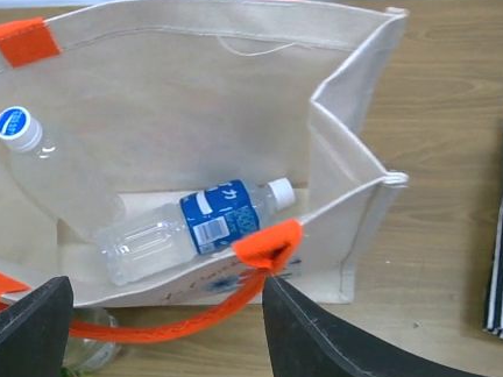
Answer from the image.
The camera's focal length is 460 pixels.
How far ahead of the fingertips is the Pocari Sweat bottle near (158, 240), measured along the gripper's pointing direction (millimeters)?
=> 208
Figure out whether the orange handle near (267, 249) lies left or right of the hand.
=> right
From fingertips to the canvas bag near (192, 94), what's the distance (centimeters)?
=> 27.6
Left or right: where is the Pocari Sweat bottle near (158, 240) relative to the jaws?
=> left
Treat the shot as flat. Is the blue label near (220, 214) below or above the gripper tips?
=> Above.
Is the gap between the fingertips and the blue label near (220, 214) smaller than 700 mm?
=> Yes.
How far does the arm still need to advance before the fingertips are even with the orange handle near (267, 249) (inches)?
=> 2.7
